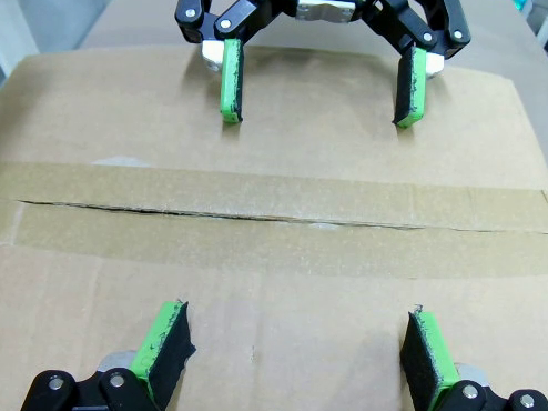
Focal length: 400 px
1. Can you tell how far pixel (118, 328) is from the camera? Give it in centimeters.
Close to 15.1 cm.
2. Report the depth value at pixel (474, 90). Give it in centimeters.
Somewhere near 24.7 cm.
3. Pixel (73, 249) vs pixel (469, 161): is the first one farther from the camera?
no
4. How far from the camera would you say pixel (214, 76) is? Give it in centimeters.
Estimated at 23.6 cm.
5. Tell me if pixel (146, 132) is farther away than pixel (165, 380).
yes
